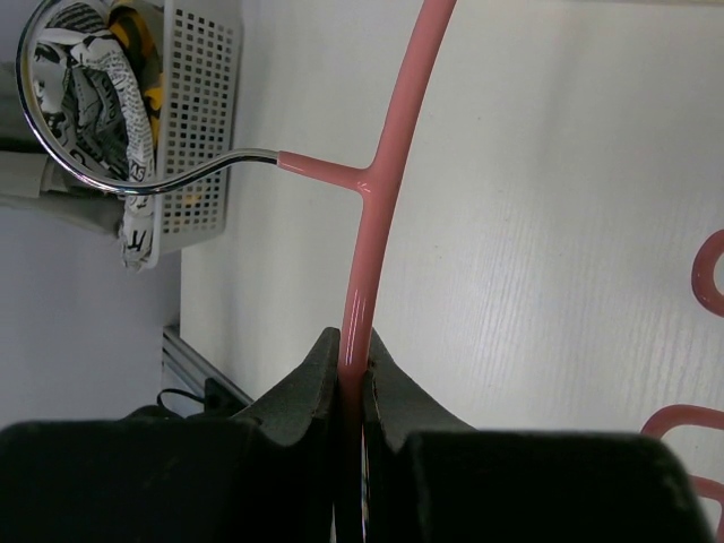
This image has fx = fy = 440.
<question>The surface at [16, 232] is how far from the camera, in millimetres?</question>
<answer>652 millimetres.</answer>
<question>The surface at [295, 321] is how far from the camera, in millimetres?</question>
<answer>498 millimetres.</answer>
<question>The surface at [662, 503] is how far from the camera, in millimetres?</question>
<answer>31 millimetres.</answer>
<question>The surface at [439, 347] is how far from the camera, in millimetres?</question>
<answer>350 millimetres.</answer>
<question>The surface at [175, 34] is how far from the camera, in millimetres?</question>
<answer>475 millimetres.</answer>
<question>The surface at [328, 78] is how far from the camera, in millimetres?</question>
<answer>428 millimetres.</answer>
